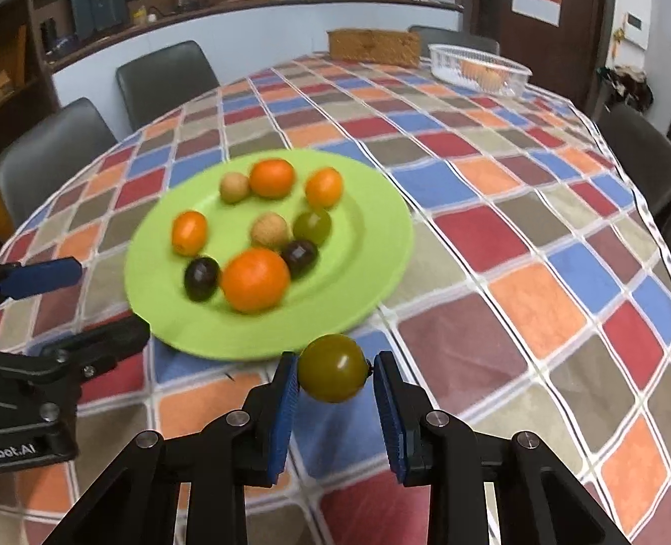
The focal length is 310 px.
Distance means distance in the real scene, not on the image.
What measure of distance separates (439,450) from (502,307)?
0.153 meters

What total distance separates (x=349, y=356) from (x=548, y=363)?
0.465 ft

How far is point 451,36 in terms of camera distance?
848 mm

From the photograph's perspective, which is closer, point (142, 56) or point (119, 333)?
point (119, 333)

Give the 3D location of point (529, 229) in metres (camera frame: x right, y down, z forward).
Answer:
(0.178, -0.041, 0.243)

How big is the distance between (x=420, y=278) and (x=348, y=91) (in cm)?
45.3

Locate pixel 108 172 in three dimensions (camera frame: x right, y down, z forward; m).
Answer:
(-0.346, -0.154, 0.363)

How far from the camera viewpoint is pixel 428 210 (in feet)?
0.848

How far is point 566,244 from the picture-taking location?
231mm

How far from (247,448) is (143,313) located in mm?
143

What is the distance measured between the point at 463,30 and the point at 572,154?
1579mm

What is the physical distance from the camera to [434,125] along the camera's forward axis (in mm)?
391

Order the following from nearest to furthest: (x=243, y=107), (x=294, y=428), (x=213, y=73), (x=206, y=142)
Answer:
1. (x=294, y=428)
2. (x=206, y=142)
3. (x=243, y=107)
4. (x=213, y=73)

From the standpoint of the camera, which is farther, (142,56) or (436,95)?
(142,56)

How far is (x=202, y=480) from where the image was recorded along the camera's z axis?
5.1cm

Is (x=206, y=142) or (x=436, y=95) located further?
(x=436, y=95)

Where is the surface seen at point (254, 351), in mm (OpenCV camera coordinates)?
(-42, 41, 154)

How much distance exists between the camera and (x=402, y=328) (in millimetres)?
183

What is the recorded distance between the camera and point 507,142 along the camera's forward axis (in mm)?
369

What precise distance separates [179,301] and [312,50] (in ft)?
6.686

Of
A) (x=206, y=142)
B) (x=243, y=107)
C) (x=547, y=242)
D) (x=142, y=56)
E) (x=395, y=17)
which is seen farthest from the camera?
(x=395, y=17)

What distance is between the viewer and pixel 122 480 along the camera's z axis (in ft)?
0.155

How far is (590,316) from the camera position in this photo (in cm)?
17.8
